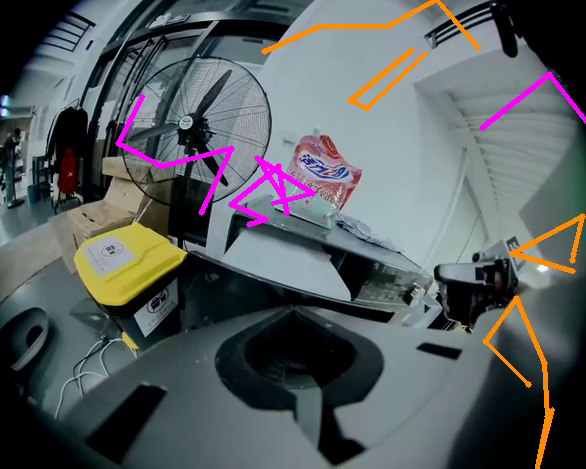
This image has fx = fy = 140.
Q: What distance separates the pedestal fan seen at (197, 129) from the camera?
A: 45.8 cm
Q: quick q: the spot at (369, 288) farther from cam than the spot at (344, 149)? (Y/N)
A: N
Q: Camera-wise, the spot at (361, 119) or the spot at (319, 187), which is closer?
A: the spot at (319, 187)
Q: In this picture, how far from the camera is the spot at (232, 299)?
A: 10.9 cm
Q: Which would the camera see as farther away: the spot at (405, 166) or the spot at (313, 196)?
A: the spot at (405, 166)
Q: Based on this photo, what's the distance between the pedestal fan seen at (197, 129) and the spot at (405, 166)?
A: 145.2 cm
